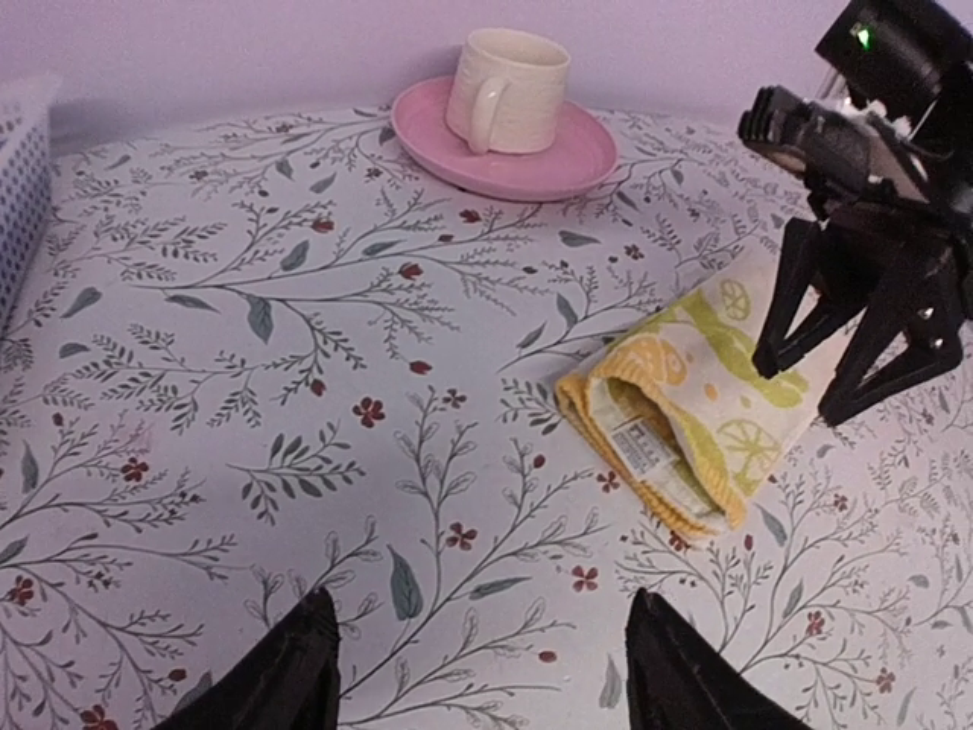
Compared with the jaws, is the yellow towel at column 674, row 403 on the left or the right? Right
Does the TCP fall short of the yellow towel after 7 centimeters along its heading? (yes/no) Yes
